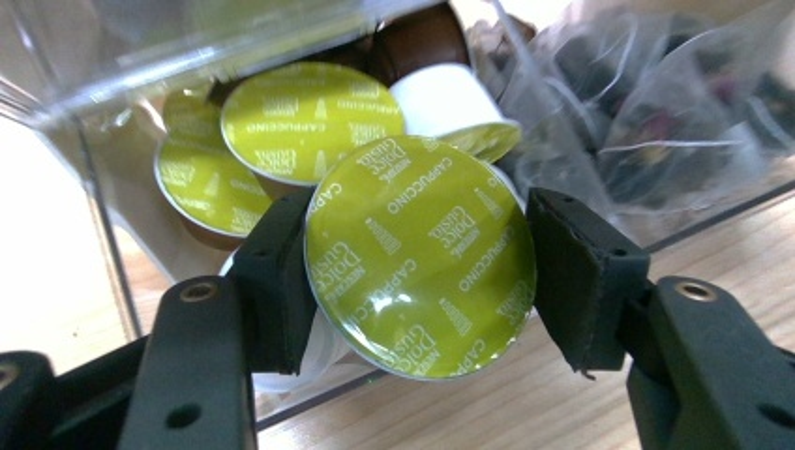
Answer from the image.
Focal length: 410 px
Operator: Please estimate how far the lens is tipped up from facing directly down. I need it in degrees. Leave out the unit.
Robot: 37
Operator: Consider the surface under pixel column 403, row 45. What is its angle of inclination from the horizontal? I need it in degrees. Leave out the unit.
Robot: 28
